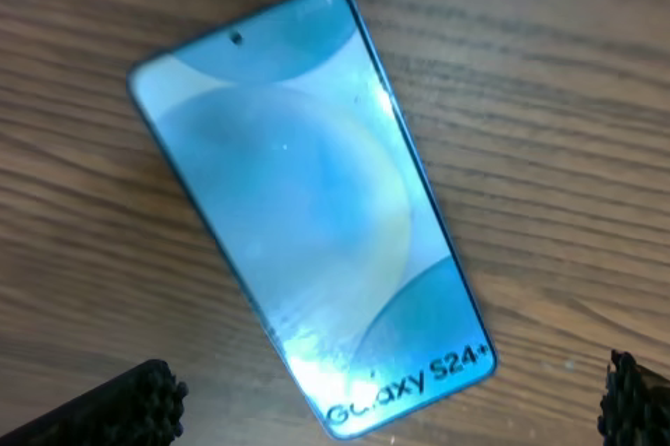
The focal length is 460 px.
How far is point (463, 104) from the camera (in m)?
0.16
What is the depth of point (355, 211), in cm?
15.8
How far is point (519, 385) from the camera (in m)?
0.20
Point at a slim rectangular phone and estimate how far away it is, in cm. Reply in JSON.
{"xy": [265, 98], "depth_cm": 14.4}
